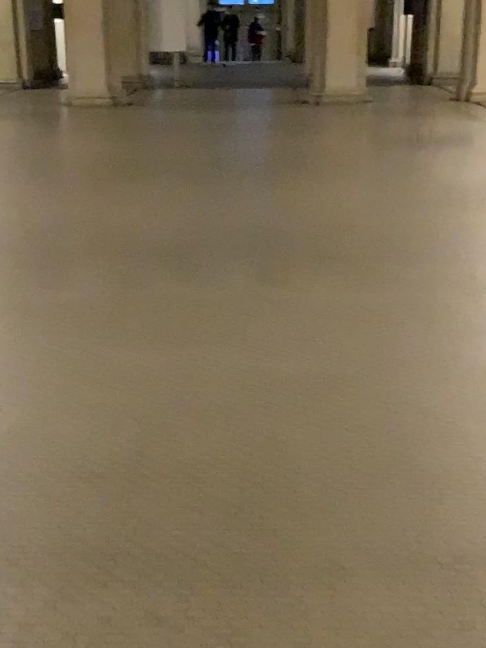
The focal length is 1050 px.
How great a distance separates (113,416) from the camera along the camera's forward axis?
13.5 ft

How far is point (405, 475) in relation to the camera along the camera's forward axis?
3589 millimetres

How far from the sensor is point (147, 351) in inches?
192

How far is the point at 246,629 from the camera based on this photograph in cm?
266

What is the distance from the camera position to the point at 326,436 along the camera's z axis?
3923 millimetres

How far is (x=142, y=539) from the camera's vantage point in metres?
3.15

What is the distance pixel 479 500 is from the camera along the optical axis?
11.2 feet

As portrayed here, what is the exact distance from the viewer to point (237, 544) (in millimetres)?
3112
